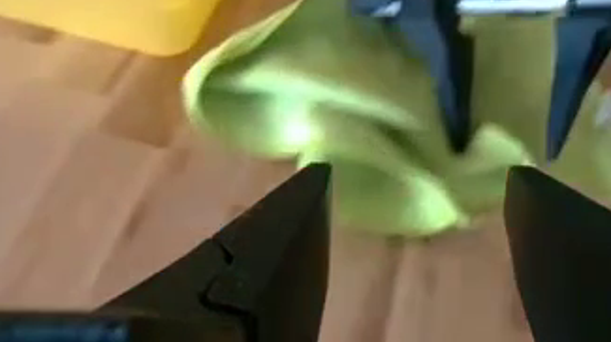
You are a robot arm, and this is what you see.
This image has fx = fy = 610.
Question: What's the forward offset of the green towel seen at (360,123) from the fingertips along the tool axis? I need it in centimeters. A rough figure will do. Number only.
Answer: 17

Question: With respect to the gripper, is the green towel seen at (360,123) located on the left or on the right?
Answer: left

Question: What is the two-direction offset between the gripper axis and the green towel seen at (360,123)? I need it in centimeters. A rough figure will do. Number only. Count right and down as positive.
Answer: (-2, 6)

